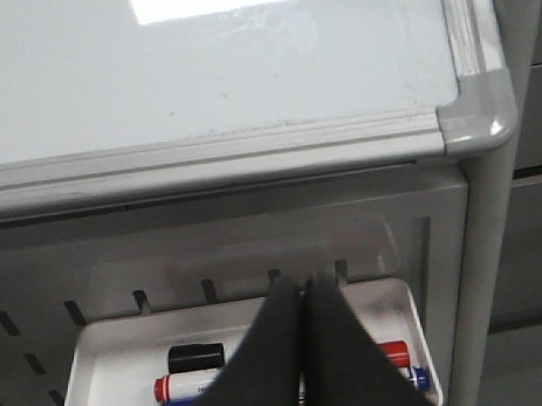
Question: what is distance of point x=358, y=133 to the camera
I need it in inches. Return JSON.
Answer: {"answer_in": 9}

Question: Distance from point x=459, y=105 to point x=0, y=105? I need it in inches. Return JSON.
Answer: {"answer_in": 7}

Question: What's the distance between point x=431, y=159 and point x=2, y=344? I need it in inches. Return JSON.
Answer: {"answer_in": 11}

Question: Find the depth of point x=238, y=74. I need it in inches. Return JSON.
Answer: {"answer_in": 9}

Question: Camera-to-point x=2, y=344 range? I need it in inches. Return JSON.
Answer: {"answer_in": 15}

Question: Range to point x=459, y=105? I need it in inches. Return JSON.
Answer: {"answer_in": 9}

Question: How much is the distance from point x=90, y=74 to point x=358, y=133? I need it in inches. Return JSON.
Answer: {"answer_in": 5}

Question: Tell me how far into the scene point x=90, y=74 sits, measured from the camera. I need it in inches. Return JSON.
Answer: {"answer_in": 10}

